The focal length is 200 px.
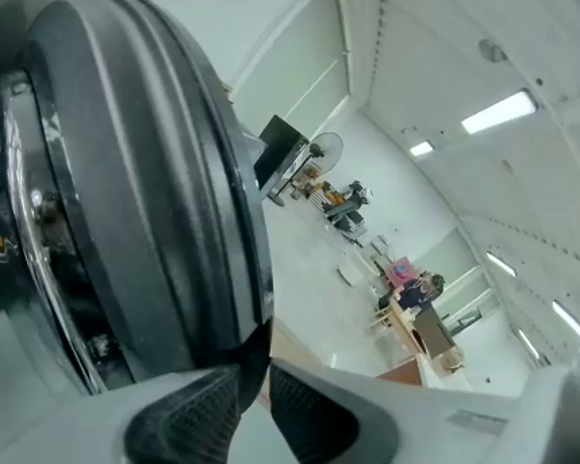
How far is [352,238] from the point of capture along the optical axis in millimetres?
5292

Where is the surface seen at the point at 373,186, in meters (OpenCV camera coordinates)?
(2.050, -1.137, 4.998)

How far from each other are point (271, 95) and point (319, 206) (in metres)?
3.25

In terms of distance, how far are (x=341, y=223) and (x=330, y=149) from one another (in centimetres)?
235.1

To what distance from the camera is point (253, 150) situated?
1.46 m

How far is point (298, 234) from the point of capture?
3.00 m

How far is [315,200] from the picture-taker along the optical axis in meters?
5.23

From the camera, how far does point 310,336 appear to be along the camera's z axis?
5.084ft

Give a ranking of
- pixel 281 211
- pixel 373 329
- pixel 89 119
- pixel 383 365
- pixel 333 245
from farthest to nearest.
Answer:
pixel 333 245, pixel 281 211, pixel 373 329, pixel 383 365, pixel 89 119

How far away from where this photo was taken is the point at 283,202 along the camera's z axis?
11.437 feet

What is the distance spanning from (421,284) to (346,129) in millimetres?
3756

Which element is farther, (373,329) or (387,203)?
(387,203)

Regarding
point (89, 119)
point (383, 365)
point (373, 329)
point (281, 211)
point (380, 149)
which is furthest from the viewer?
point (380, 149)

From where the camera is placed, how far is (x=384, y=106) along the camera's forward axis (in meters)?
4.03

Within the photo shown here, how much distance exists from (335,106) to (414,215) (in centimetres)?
316.1

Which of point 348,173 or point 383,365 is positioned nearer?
point 383,365

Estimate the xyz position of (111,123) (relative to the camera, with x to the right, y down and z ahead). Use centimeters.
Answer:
(-7.7, -5.3, 6.7)

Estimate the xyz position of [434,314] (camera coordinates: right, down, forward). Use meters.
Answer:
(2.622, 1.345, 3.177)

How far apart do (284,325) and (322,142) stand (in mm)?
2810

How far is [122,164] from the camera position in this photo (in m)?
0.07

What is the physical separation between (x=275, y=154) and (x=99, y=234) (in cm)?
228.7

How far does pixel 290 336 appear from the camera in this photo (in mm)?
1259
